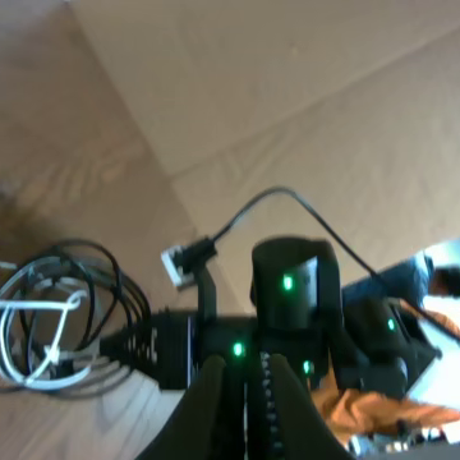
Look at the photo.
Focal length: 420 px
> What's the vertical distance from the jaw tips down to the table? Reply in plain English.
I'd estimate 27.1 cm.
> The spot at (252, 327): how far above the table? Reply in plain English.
It's 19.6 cm up.
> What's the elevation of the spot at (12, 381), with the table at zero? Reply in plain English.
It's 0.0 cm up.
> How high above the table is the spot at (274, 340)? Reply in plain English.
It's 21.3 cm up.
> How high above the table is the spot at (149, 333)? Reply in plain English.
Its height is 11.1 cm.
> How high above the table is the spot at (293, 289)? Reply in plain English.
Its height is 24.9 cm.
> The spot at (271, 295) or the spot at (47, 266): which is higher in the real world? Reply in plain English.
It's the spot at (271, 295).
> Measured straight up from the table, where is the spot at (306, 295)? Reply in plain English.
It's 25.6 cm up.
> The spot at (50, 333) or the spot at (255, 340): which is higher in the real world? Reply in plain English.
It's the spot at (255, 340).
